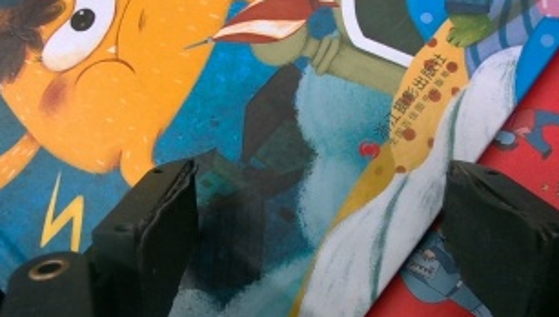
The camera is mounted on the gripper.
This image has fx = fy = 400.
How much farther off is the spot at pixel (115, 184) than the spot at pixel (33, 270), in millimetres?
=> Behind the spot at pixel (33, 270), at a greater camera distance, sits the spot at pixel (115, 184), by 67mm.
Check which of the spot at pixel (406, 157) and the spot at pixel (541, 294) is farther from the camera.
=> Between the spot at pixel (541, 294) and the spot at pixel (406, 157), the one that lies farther from the camera is the spot at pixel (406, 157).
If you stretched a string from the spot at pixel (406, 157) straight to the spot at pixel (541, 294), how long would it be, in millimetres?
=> The spot at pixel (406, 157) and the spot at pixel (541, 294) are 45mm apart.
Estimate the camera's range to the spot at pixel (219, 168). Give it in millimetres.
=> Along the camera's viewing axis, the spot at pixel (219, 168) is 116mm out.
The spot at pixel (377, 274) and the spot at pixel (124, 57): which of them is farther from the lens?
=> Looking at the spot at pixel (377, 274) and the spot at pixel (124, 57), the one further back is the spot at pixel (124, 57).
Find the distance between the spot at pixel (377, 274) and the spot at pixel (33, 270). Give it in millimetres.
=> A string stretched from the spot at pixel (377, 274) to the spot at pixel (33, 270) would measure 67mm.
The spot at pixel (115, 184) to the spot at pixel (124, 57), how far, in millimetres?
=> The Euclidean distance from the spot at pixel (115, 184) to the spot at pixel (124, 57) measures 58mm.
